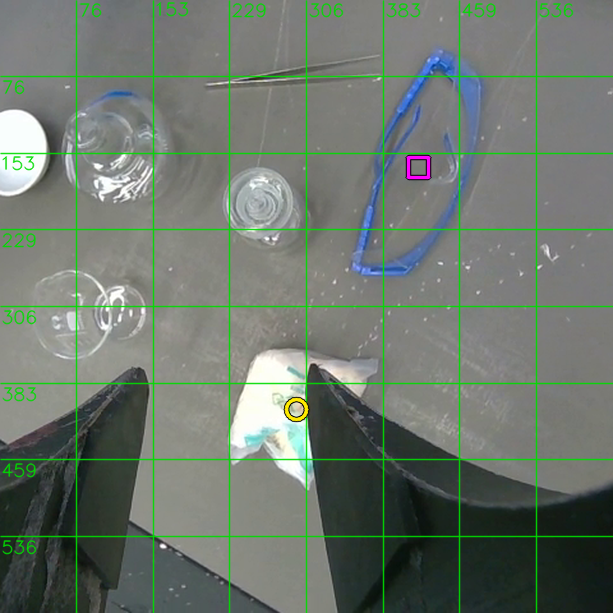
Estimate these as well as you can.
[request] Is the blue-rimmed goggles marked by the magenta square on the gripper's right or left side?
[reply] right
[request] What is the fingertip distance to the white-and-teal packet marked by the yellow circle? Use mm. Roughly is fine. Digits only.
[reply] 186
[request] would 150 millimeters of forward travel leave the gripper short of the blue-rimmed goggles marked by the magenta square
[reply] yep
